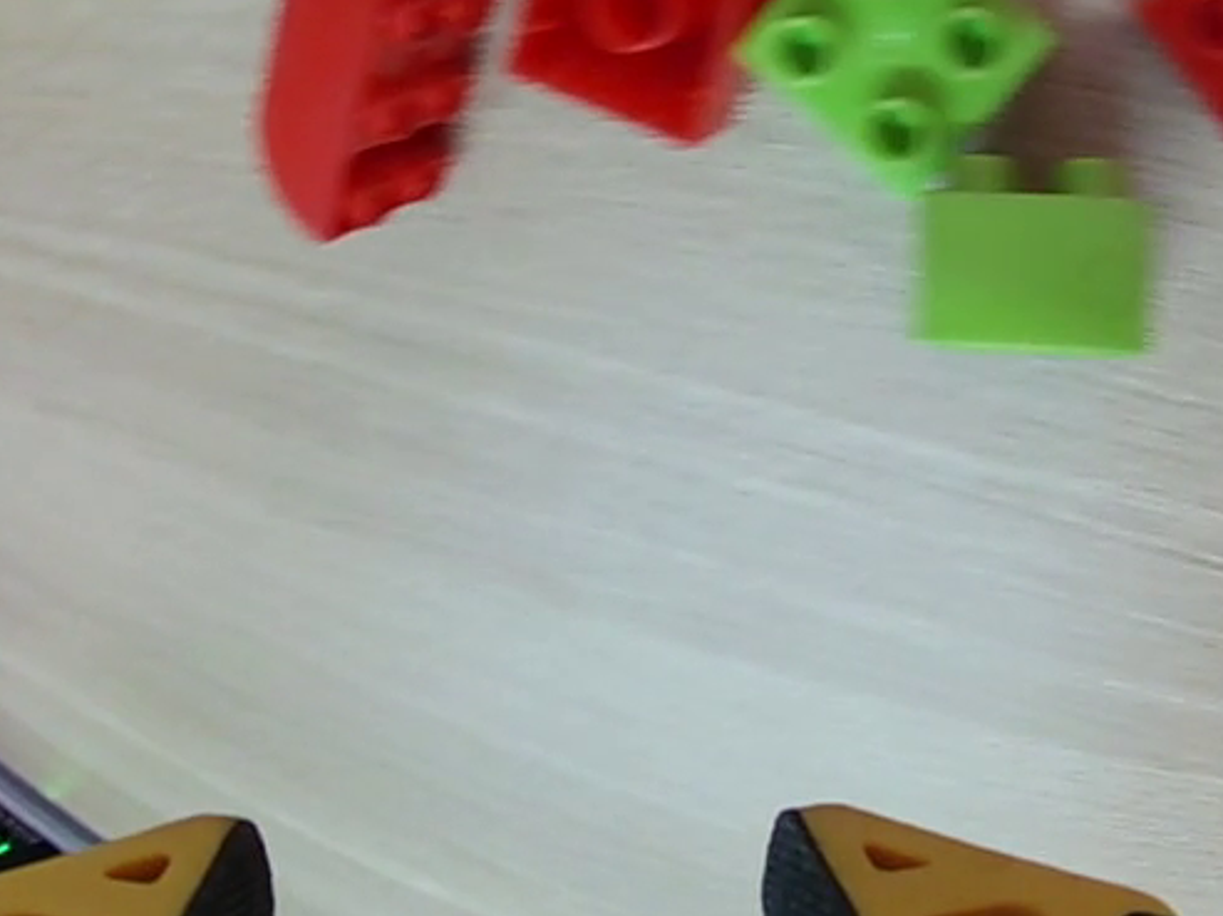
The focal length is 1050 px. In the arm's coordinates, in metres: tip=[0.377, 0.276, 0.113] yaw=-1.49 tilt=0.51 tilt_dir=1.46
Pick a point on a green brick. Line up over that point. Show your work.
Green brick: pixel (891, 33)
Going straight down, the gripper lands at: (807, 433)
Gap right in the picture ≈ 0.011 m
Gap up in the picture ≈ 0.070 m
Picture right, in the arm's axes = (cos(yaw), sin(yaw)) = (cos(-1.49), sin(-1.49)) = (0.081, -0.997)
Picture up, in the arm's axes = (-sin(yaw), cos(yaw)) = (0.997, 0.081)
Move = gap right * picture right + gap up * picture up = 0.011 * (0.081, -0.997) + 0.070 * (0.997, 0.081) = (0.071, -0.005) m
New position = tip + move = (0.377, 0.276) + (0.071, -0.005) = (0.448, 0.271) m
Length of the move = sqrt(0.071^2 + (-0.005)^2) = 0.071 m
Lined up already (within 0.02 m)? 0.071 >= 0.02, so no
